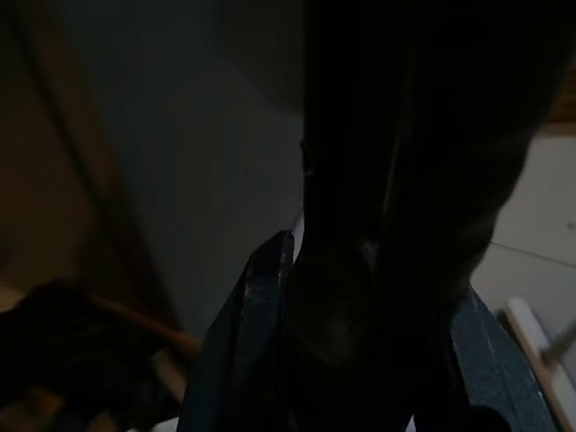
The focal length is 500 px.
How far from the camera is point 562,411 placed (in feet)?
2.492

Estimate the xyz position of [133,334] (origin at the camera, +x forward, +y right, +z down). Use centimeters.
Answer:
(77.5, -23.3, 17.8)

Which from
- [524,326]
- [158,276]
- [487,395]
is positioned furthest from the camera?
[524,326]

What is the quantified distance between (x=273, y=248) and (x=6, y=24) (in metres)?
0.442

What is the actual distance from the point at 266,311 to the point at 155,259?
598mm

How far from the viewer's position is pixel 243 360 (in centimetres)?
7.0

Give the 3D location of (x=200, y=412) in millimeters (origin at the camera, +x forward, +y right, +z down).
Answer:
(66, -11, 25)

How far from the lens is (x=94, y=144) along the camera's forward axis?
0.504 metres

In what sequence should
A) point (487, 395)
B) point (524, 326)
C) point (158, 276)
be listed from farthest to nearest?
point (524, 326) > point (158, 276) > point (487, 395)

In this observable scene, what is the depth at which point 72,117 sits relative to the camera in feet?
1.597

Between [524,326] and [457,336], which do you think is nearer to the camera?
[457,336]

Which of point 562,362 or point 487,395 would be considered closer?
point 487,395

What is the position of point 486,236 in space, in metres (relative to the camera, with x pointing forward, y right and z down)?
(0.061, 0.024, 0.002)

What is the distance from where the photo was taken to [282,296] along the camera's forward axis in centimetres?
7.9

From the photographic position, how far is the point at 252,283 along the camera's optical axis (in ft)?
0.270

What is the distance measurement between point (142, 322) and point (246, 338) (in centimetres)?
76.7

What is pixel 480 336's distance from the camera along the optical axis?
2.86 inches

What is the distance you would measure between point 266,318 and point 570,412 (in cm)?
85.2

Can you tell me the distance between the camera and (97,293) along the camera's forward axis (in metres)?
0.822

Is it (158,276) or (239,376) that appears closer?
(239,376)

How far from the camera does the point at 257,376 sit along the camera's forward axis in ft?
0.222

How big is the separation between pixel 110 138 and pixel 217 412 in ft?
1.559

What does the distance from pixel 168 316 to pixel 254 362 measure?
72.4 centimetres
